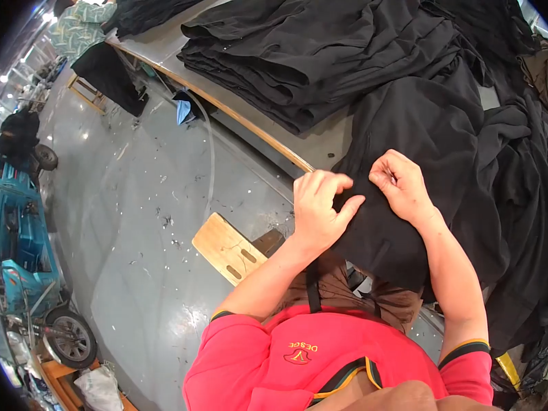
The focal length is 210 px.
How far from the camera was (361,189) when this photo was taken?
0.286 m

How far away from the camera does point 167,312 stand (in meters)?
1.113

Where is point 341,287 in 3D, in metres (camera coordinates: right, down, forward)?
(0.165, 0.201, 0.472)

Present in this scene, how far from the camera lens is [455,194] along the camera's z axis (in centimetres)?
24.8

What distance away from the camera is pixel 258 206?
3.801 ft

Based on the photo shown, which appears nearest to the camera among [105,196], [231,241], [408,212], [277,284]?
[408,212]

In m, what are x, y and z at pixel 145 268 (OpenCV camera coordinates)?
(-0.884, 0.418, 1.187)

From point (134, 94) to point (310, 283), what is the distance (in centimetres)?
191.4

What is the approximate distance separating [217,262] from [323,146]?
1.497ft

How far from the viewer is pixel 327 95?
27.6 centimetres

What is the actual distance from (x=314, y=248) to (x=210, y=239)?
1.354 feet

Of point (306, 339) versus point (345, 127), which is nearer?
point (306, 339)

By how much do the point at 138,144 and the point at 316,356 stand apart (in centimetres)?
171.9

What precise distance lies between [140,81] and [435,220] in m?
2.232

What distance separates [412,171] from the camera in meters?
0.223

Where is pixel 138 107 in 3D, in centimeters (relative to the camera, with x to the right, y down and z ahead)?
(-116.2, -83.5, 136.4)

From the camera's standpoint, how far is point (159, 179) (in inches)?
49.46

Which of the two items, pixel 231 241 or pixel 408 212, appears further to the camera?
pixel 231 241

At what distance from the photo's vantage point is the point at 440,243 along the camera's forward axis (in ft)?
0.722

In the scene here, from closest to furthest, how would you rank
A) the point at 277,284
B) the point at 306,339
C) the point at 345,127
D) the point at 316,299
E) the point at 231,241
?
the point at 306,339
the point at 277,284
the point at 345,127
the point at 316,299
the point at 231,241

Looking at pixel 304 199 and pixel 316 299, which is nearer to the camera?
pixel 304 199

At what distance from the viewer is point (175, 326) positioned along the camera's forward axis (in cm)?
108.6

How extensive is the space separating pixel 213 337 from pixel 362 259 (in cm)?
23.9
